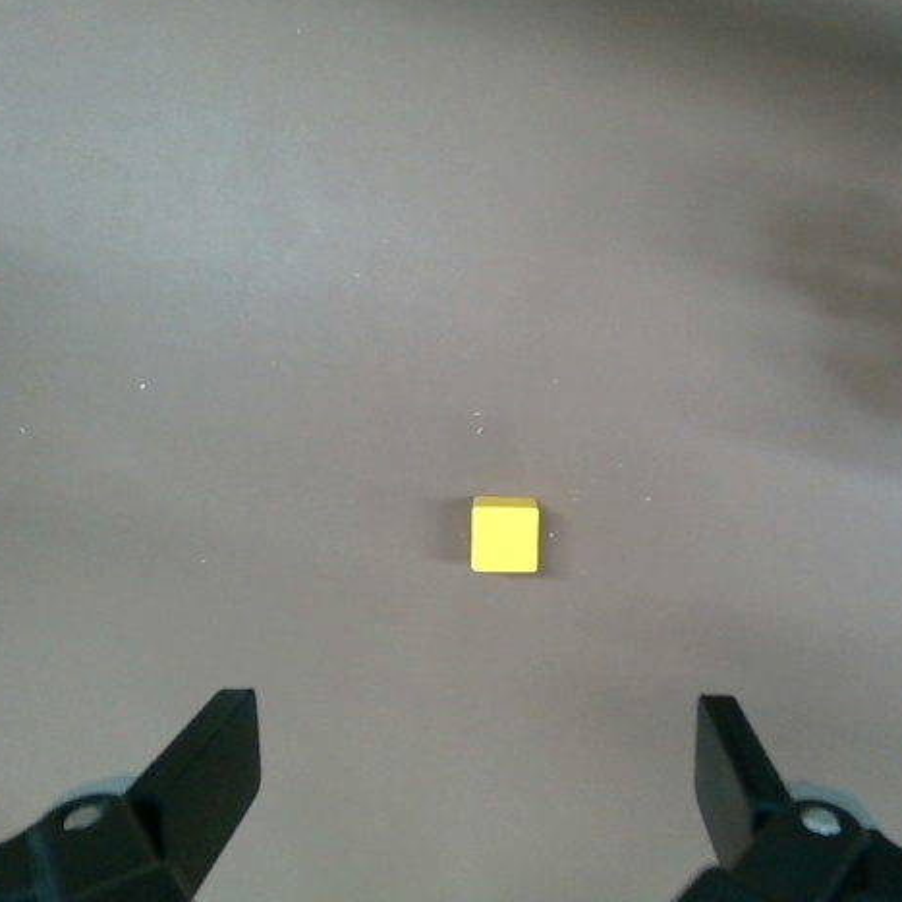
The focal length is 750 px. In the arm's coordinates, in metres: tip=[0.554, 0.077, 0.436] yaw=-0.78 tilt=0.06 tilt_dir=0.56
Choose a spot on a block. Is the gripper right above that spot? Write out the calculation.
Block: at (501, 534)
Going straight down, the gripper lands at: (507, 485)
Error right in the image ≈ -0.005 m
Error up in the image ≈ -0.030 m
Image right, in the arm's axes = (cos(yaw), sin(yaw)) = (cos(-0.78), sin(-0.78)) = (0.711, -0.703)
Image up, in the arm's axes = (-sin(yaw), cos(yaw)) = (0.703, 0.711)
Move = error right * image right + error up * image up = -0.005 * (0.711, -0.703) + (-0.030) * (0.703, 0.711) = (-0.025, -0.018) m
New position = tip + move = (0.554, 0.077) + (-0.025, -0.018) = (0.529, 0.059) m
Distance to move = sqrt((-0.025)^2 + (-0.018)^2) = 0.031 m
Lined up (within 0.02 m)? 0.031 >= 0.02, so no
